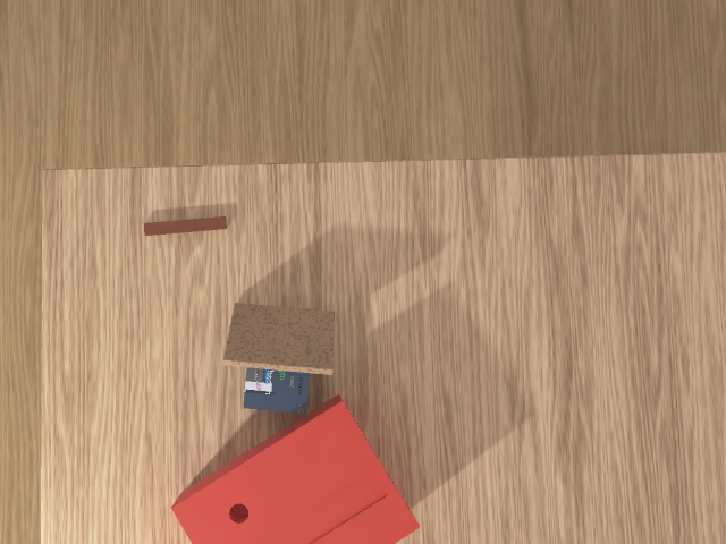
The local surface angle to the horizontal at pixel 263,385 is 0°.
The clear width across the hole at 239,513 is 2 centimeters.
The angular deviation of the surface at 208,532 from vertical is 90°.
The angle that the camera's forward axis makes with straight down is 7°.
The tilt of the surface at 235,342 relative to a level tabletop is 46°.
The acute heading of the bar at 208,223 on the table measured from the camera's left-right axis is 5°.
